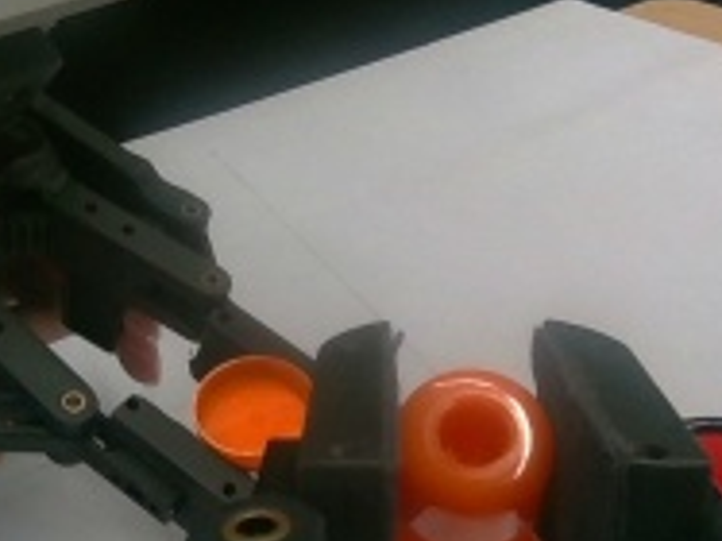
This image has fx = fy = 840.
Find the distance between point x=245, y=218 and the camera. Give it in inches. Its depth is about 16.3 in.
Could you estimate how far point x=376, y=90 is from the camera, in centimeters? Around 51.7 cm.
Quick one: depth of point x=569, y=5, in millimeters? Roughly 598 mm.
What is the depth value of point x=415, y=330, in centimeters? Around 32.4 cm.
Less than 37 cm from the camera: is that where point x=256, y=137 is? No.
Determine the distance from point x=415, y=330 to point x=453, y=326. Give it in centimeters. Somewhere around 1.5 cm.
